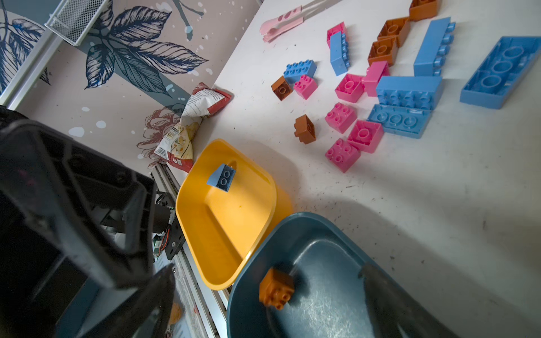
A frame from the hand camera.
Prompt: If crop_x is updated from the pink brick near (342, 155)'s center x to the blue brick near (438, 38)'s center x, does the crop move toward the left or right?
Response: right

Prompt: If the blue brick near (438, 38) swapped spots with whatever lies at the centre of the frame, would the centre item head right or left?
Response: right

